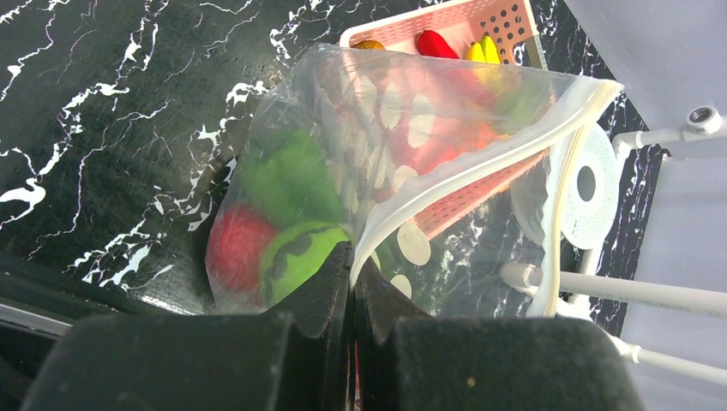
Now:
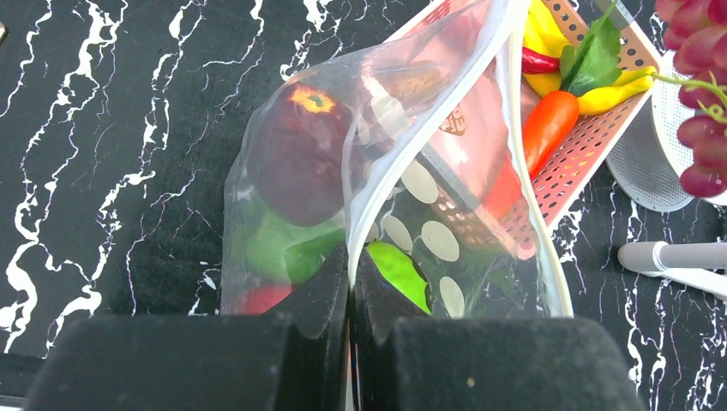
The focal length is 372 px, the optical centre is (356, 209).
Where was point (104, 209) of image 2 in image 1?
[68, 109]
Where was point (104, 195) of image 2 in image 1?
[71, 96]
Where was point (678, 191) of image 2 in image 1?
[551, 231]
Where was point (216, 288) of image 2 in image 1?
[164, 214]
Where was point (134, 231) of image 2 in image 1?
[94, 139]
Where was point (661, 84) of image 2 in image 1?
[562, 144]
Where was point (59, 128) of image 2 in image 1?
[37, 15]
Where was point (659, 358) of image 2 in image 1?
hidden
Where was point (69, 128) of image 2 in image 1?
[48, 19]
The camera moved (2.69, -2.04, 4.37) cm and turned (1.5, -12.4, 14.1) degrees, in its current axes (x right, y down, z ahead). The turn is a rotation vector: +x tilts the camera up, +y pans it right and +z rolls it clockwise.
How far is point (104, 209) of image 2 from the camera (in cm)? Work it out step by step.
Match in image 1: (68, 109)
Lens distortion: small
Without the rotation = (68, 109) rotated by (-1.5, 12.4, -14.1) degrees = (168, 186)
Disparity in x = 168 - 104 = 64 px
Pixels from centre = 168 - 356 = -188 px
Depth = (focal length · move right - pixels from centre · move ahead) / disparity = (372 · 2.69 - (-188) · 4.37) / 64 = (1000.68 - (-821.56)) / 64 = 1822.24 / 64 = 28.5 cm
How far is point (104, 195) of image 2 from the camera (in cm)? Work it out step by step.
Match in image 1: (71, 96)
Lens distortion: small
Without the rotation = (71, 96) rotated by (-1.5, 12.4, -14.1) degrees = (168, 174)
Disparity in x = 168 - 104 = 64 px
Pixels from centre = 168 - 356 = -188 px
Depth = (focal length · move right - pixels from centre · move ahead) / disparity = (372 · 2.69 - (-188) · 4.37) / 64 = (1000.68 - (-821.56)) / 64 = 1822.24 / 64 = 28.5 cm
